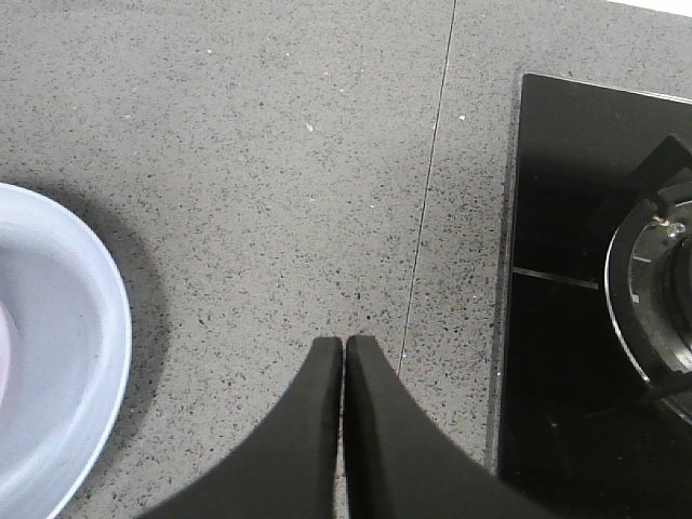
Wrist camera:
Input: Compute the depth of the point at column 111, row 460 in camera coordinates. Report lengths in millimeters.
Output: Roughly 285 millimeters.
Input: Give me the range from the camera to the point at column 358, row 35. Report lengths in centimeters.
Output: 43.9 centimeters or so.
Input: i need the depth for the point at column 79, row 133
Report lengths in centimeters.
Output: It's 37.7 centimeters away.
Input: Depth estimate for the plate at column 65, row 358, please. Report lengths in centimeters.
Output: Roughly 30.2 centimeters from the viewpoint.
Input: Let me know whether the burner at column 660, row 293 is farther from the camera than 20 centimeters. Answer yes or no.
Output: yes
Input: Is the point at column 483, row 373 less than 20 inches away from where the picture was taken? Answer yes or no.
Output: yes
